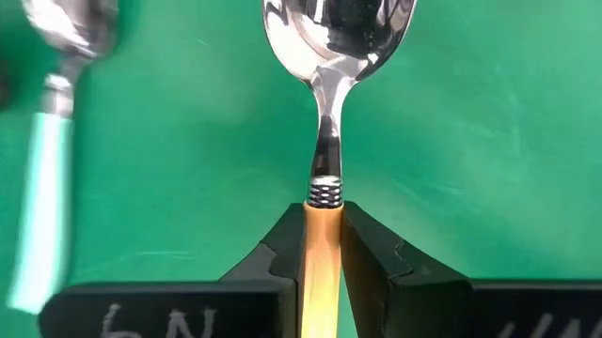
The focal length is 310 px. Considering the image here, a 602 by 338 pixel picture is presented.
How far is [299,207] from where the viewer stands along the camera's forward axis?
0.100 m

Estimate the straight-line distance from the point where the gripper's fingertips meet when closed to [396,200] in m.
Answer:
0.057

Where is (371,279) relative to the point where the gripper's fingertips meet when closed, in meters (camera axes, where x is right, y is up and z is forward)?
(0.006, -0.008, -0.036)

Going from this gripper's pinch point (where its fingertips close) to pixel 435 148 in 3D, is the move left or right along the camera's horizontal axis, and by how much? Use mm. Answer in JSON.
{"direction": "right", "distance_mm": 54}

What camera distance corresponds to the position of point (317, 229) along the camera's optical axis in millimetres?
96

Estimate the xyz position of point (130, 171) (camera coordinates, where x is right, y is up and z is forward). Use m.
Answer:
(-0.088, -0.002, 0.159)

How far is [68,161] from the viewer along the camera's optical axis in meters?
0.153

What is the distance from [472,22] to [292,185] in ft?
0.360

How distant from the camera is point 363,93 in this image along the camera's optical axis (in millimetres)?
143

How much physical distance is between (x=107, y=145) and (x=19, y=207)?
0.217ft

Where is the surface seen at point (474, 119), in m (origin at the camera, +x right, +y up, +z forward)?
(0.081, 0.022, 0.141)

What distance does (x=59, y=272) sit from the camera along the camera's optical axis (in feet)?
0.543

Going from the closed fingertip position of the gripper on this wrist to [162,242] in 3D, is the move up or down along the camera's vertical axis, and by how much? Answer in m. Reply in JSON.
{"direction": "down", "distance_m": 0.023}

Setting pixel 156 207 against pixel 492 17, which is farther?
pixel 156 207

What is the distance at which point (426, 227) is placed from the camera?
0.507 feet

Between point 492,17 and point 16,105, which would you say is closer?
point 492,17

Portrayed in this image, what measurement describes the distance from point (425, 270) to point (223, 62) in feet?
0.408

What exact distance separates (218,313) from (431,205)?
0.457 ft

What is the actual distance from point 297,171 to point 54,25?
0.125m

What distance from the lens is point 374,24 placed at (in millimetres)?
87

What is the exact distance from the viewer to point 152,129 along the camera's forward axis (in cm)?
15.3

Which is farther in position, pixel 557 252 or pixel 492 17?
pixel 557 252

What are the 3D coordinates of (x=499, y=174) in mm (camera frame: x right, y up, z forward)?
(96, -3, 146)

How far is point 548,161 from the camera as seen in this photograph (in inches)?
5.63

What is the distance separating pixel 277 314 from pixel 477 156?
5.56 inches
